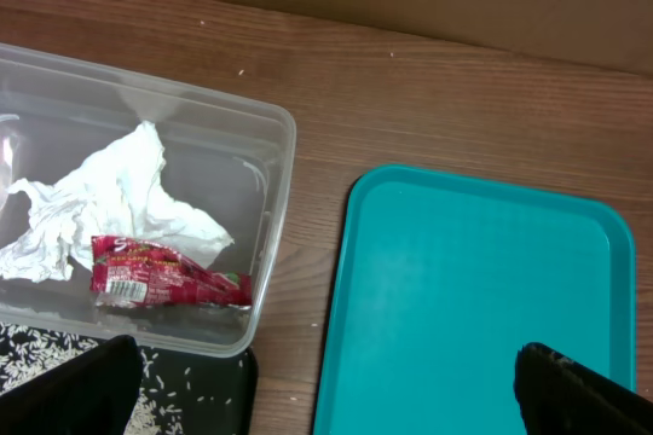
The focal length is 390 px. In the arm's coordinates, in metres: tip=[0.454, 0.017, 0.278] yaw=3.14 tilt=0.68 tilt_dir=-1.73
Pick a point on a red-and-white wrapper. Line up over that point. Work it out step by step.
Red-and-white wrapper: at (144, 276)
Going straight down, the gripper lands at: (290, 317)
Offset right in the image ~ -0.123 m
Offset up in the image ~ 0.034 m
Image right, in the arm's axes = (cos(yaw), sin(yaw)) = (cos(3.14), sin(3.14)) = (-1.000, 0.002)
Image up, in the arm's axes = (-sin(yaw), cos(yaw)) = (-0.002, -1.000)
Move = offset right * image right + offset up * image up = -0.123 * (-1.000, 0.002) + 0.034 * (-0.002, -1.000) = (0.123, -0.034) m
Target = tip + move = (0.454, 0.017) + (0.123, -0.034) = (0.577, -0.017) m
Distance to move = sqrt(0.123**2 + (-0.034)**2) = 0.128 m
Lined up before moving (within 0.02 m)? 0.128 >= 0.02, so no
